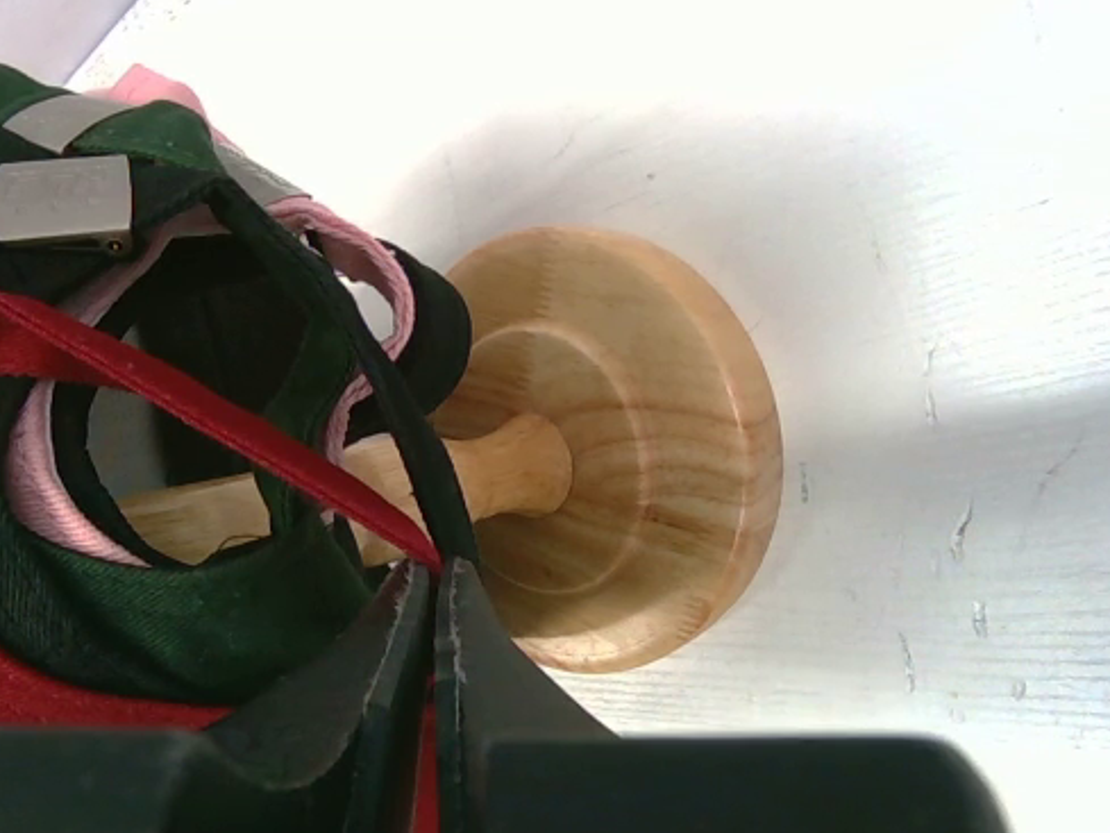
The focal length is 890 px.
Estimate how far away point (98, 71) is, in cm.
51.6
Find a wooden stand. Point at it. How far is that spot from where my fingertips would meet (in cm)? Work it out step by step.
Where the fingertips would meet: at (434, 580), depth ~ 14.9 cm
Wooden stand: at (611, 423), depth ~ 28.2 cm
Forward = object depth - fingertip depth = 28.2 - 14.9 = 13.3 cm
Right of the fingertips ~ 5.0 cm
Down from the fingertips ~ -3.5 cm
Straight-line distance = sqrt(forward**2 + right**2 + down**2) = sqrt(13.3**2 + 5.0**2 + (-3.5)**2) = 14.6 cm
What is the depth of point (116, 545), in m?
0.157
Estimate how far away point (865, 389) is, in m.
0.251
